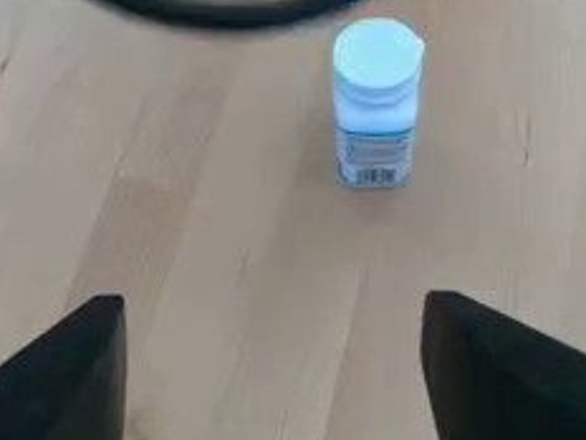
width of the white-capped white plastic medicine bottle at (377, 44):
1.5 inches.
